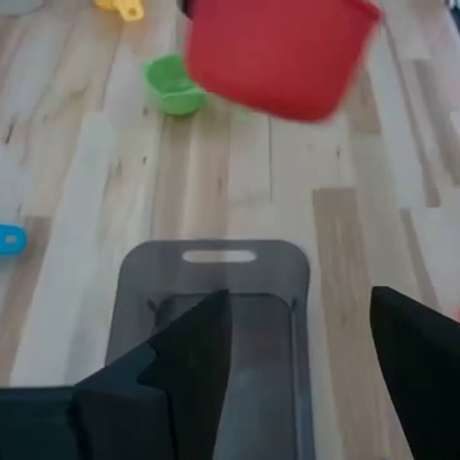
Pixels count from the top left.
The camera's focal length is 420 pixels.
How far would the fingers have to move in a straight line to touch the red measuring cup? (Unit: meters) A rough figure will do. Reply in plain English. I estimate 0.10 m.
